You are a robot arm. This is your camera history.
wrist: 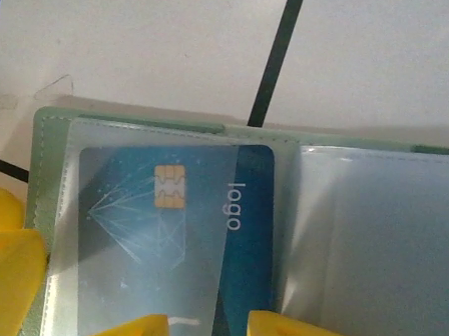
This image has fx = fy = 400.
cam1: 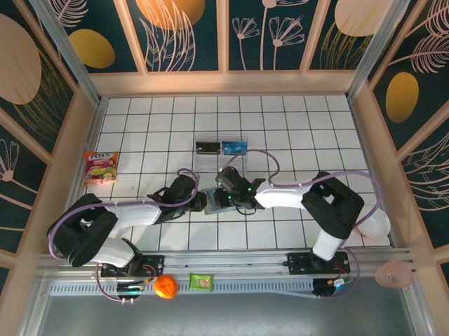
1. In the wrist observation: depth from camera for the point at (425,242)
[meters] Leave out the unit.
0.083
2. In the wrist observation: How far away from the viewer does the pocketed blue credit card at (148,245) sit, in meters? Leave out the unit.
0.102
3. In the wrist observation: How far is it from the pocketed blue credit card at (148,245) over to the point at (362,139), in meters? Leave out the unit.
0.059
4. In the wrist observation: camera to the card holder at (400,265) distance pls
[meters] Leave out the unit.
0.084
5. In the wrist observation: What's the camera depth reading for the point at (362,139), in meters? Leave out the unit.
0.095
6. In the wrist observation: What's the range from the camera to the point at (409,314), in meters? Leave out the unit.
0.083
